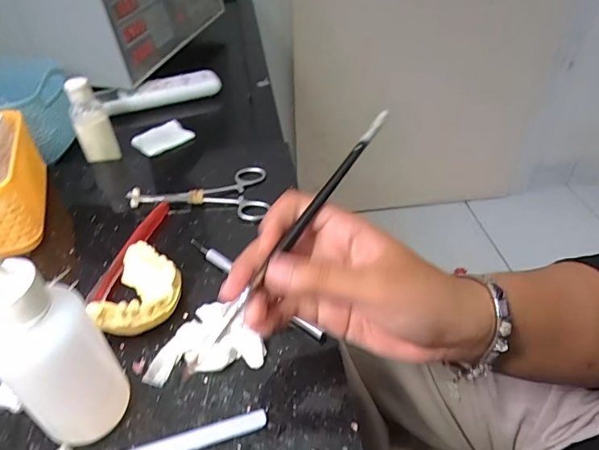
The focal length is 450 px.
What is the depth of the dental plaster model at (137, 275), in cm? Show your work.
Edges: (163, 254), (106, 333)
True size across the view ≈ 6.7 cm
Apparent size = √((163 - 106)² + (333 - 254)²) = 97 px
Depth = focal length × true size / apparent size = 450 × 6.7 / 97 = 31.1 cm
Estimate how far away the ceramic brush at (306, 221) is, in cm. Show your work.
Edges: (389, 112), (212, 337)
True size across the view ≈ 15.4 cm
Apparent size = √((389 - 212)² + (337 - 112)²) = 286 px
Depth = focal length × true size / apparent size = 450 × 15.4 / 286 = 24.2 cm
